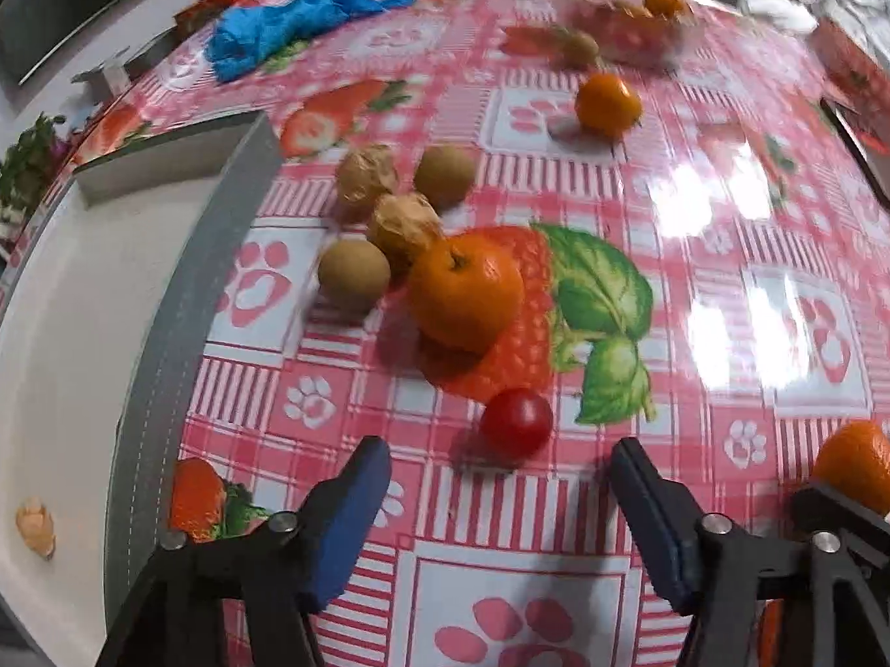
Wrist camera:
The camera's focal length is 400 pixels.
Question: Hey, can you tell me if the bigger orange at column 467, row 290 is wider than 1.6 centimeters? Answer yes or no.
Answer: yes

Question: with the red cherry tomato at column 517, row 422 as reference, is the bigger orange at column 467, row 290 up or down in the image
Answer: up

